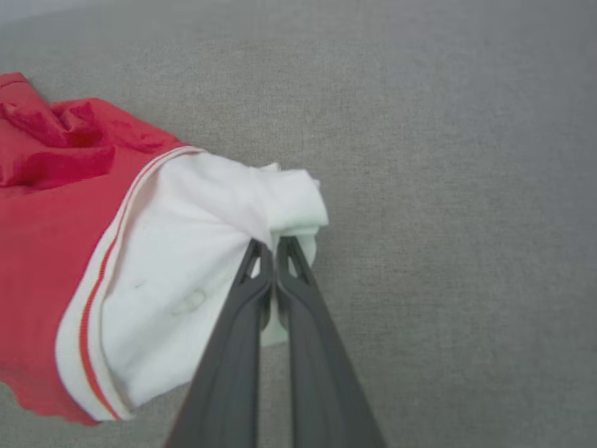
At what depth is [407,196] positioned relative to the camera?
214 millimetres

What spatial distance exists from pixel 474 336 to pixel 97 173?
0.282m

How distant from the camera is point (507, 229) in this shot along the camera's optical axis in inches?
8.05

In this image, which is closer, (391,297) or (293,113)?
(391,297)

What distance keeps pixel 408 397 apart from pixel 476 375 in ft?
0.133

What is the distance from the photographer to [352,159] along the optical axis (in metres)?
0.224

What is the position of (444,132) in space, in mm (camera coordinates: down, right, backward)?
(-68, 107, -232)

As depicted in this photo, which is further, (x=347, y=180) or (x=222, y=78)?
(x=222, y=78)

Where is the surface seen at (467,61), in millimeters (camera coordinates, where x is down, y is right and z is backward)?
(-135, 141, -259)

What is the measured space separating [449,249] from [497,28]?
0.221m

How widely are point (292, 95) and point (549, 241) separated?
20.6cm

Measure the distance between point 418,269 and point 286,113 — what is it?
5.92 inches

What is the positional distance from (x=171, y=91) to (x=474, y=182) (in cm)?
25.1

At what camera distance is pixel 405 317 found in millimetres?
189

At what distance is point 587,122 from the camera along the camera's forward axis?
23.4 cm

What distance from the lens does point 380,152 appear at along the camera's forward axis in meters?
0.226

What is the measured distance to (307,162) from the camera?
8.80 inches

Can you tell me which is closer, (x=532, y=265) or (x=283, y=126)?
(x=532, y=265)

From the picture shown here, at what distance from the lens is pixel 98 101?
223 millimetres

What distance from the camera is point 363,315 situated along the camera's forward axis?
18.9 centimetres

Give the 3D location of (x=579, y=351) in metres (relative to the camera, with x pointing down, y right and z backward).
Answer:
(0.073, 0.160, -0.180)
